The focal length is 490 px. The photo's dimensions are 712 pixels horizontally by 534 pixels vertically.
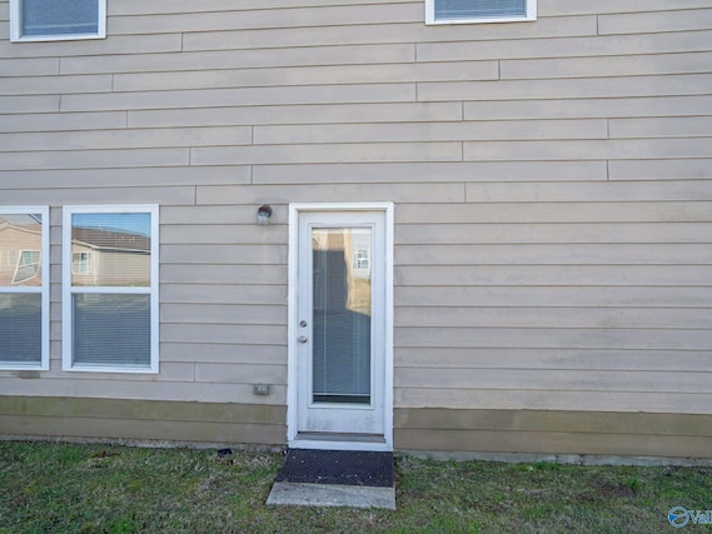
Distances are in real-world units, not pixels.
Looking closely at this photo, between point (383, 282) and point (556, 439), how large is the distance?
181 cm

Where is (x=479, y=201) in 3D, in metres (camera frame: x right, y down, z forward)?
(0.97, -0.51, 3.83)

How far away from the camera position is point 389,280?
3.85 metres

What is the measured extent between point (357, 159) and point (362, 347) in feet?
5.00

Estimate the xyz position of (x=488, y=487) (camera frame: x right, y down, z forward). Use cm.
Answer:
(93, 154, 343)

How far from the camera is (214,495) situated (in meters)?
3.26

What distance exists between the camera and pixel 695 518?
3081 mm

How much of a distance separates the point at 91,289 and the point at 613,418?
4.32m

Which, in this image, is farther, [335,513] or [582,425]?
[582,425]

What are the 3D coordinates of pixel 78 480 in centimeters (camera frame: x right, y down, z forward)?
(-198, 153, 342)

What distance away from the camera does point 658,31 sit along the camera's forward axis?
378cm

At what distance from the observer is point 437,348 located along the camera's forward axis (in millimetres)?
3849

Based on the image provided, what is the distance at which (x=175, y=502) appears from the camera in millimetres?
3167

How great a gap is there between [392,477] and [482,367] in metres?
1.09

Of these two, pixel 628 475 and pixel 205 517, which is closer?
pixel 205 517

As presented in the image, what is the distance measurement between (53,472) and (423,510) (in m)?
2.71

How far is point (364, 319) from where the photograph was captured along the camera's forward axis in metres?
4.00

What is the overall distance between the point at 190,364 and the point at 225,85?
2311mm

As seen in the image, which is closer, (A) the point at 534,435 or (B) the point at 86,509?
(B) the point at 86,509

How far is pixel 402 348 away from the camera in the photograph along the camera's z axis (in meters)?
3.86

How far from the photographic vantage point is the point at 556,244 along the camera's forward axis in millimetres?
3803
